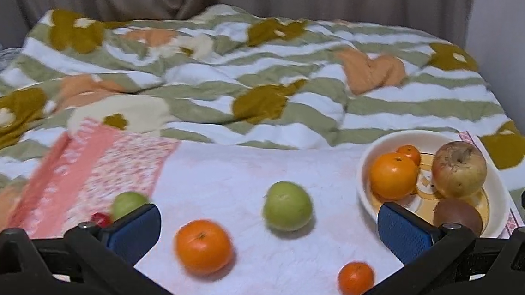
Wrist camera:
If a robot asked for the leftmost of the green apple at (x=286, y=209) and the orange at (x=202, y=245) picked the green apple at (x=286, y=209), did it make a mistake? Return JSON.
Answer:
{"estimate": "yes"}
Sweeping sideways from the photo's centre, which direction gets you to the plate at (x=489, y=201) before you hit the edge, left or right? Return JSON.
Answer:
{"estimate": "right"}
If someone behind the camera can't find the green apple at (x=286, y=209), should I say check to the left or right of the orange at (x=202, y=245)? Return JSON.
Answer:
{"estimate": "right"}
